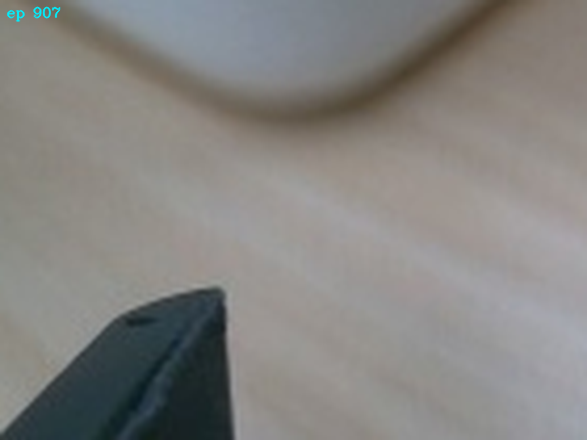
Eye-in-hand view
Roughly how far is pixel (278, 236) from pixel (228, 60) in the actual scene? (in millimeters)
around 36 millimeters
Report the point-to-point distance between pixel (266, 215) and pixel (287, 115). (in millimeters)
around 27 millimeters
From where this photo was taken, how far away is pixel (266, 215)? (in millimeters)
around 179 millimeters
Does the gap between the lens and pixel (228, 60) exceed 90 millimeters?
yes
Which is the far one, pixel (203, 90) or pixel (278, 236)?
pixel (203, 90)
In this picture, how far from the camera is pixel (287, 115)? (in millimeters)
around 196 millimeters
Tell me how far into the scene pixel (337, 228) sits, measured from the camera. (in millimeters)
around 174 millimeters
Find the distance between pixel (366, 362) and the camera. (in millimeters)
around 155 millimeters
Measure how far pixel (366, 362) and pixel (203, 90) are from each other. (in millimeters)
around 78 millimeters
